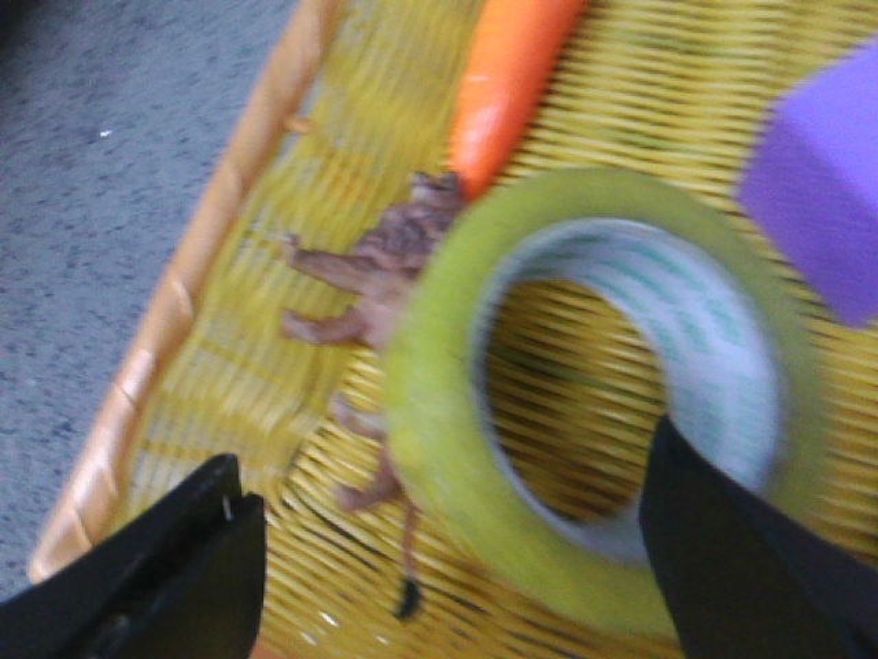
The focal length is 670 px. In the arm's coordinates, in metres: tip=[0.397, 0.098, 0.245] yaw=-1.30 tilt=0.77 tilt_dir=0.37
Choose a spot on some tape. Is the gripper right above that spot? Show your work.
Tape: at (453, 412)
Going straight down, the gripper lands at: (469, 524)
Error right in the picture: about -0.003 m
Error up in the picture: about 0.025 m
Picture right, in the arm's axes = (cos(yaw), sin(yaw)) = (cos(-1.30), sin(-1.30)) = (0.267, -0.964)
Picture up, in the arm's axes = (-sin(yaw), cos(yaw)) = (0.964, 0.267)
Move = error right * picture right + error up * picture up = -0.003 * (0.267, -0.964) + 0.025 * (0.964, 0.267) = (0.023, 0.010) m
Goal = tip + move = (0.397, 0.098) + (0.023, 0.010) = (0.420, 0.108) m
Length of the move = sqrt(0.023^2 + 0.010^2) = 0.025 m
Lined up (within 0.02 m)? 0.025 >= 0.02, so no
